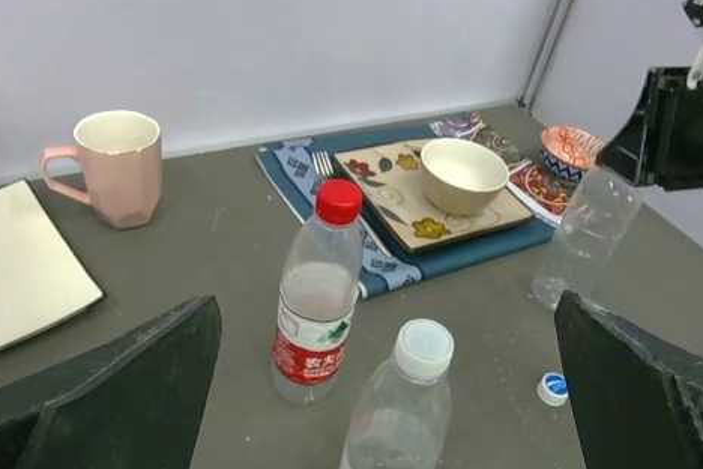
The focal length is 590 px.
Which is the wider of the two in real life, the white bowl @ x=466, y=175 or the red cap @ x=338, y=197? Format: JSON
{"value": "white bowl"}
Express, in the camera's frame, the shift needed to bring the white-capped bottle @ x=401, y=411 to the location of the red cap @ x=338, y=197: left/right, up/down, forward/back. I need it in millimeters. Use signs: + is right and up and forward. Format: JSON
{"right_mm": -41, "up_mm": 129, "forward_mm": 59}
Would a person carrying the red cap @ x=338, y=197 over to the white bowl @ x=466, y=175 have to move it toward the right or the left side of the photo? Format: JSON
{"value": "right"}
In the image, is the white bowl @ x=466, y=175 down or up with respect to the white-capped bottle? Format: JSON
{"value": "up"}
would the white-capped bottle travel farther from the camera or closer to it on its way to the white bowl @ x=466, y=175? Format: JSON
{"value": "farther"}
